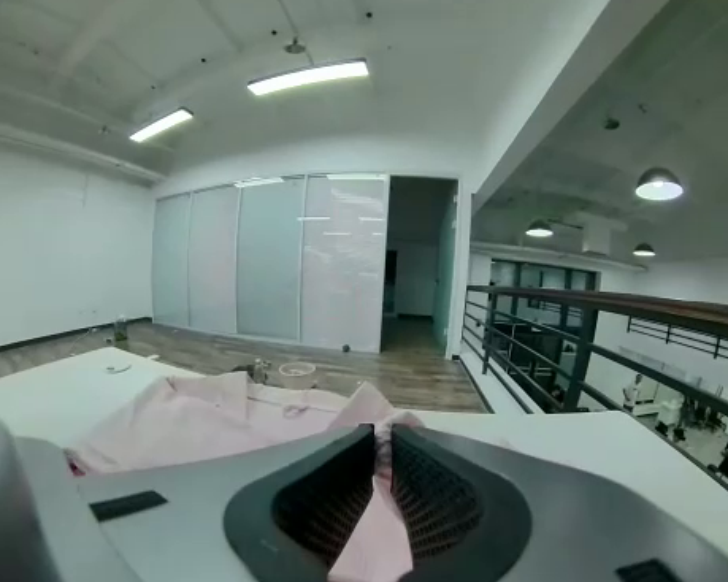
(1) What's the camera depth reading for the spot at (233, 165) (meters)?
Solution: Roughly 3.38 meters.
(2) Could you estimate how far the spot at (487, 402) is from the camera (meters)?
Solution: The depth is 1.63 meters.
(3) Please tell me the depth of the spot at (368, 216) as seen from the camera. Answer in meters.
Solution: It's roughly 3.05 meters from the lens.
(4) The spot at (327, 110) — depth (meters)?
Solution: Roughly 3.01 meters from the viewpoint.
(5) Say which is more distant from the camera: the spot at (581, 457) or the spot at (275, 357).
Solution: The spot at (275, 357) is more distant.
(6) how far apart the spot at (233, 165) and the spot at (316, 100)
Answer in meters.
Solution: It's about 1.57 meters.
